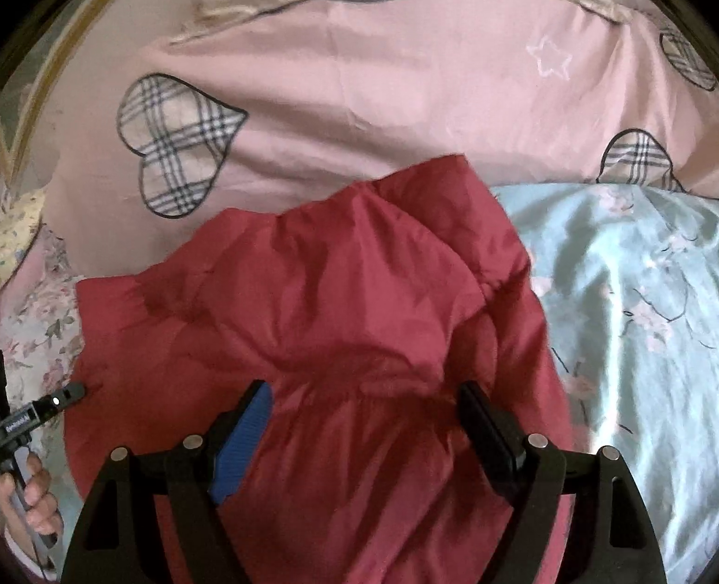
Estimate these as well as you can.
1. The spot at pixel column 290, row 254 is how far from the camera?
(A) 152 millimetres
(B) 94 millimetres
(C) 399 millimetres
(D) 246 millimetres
A
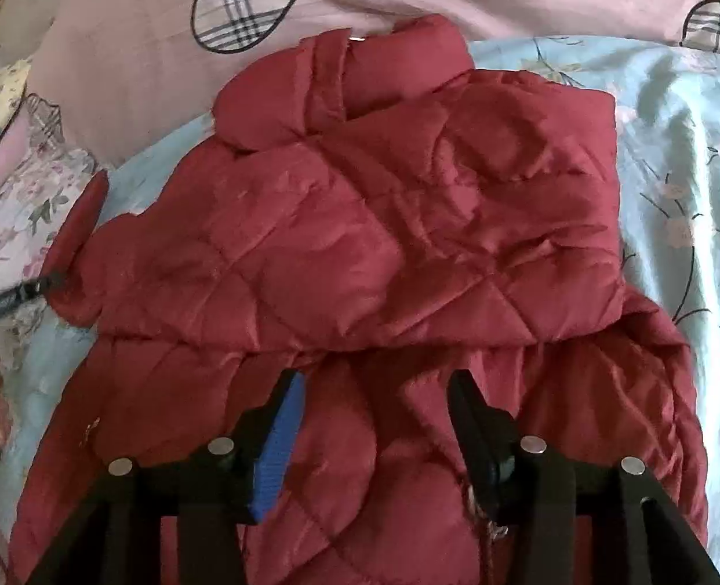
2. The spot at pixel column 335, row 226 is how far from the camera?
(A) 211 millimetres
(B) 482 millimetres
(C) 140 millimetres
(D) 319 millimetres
A
